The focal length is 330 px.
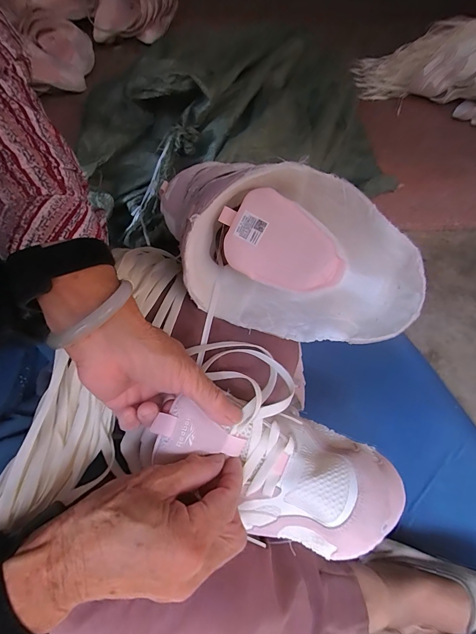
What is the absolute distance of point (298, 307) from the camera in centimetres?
30.9

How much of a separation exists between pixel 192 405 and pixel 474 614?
0.528 metres

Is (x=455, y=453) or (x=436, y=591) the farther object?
(x=455, y=453)

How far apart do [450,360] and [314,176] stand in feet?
2.063

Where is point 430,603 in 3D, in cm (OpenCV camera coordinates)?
(25.8, 38.1, 46.2)

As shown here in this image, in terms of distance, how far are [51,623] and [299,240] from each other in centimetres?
30.2

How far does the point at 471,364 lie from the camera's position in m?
0.697

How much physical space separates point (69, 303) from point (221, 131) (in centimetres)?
56.3

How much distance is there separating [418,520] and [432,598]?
12.9cm

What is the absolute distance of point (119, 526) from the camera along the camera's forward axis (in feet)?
0.623

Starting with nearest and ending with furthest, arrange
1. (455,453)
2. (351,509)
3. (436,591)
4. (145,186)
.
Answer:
(351,509) → (436,591) → (455,453) → (145,186)

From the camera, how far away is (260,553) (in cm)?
29.1

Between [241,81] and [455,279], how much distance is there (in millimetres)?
671

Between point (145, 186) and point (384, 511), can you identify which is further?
point (145, 186)

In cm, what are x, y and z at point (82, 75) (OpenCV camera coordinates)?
(-50.1, -78.0, 99.9)

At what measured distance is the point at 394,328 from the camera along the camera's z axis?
0.870ft

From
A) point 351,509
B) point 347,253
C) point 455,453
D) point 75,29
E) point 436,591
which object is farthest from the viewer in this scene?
point 75,29

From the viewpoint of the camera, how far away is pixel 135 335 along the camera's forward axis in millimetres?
220

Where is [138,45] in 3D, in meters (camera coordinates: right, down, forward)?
(-0.343, -0.941, 1.065)

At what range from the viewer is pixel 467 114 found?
94.0 centimetres

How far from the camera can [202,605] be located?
24.5 centimetres

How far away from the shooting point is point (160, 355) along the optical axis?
0.738ft

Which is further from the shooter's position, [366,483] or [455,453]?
[455,453]
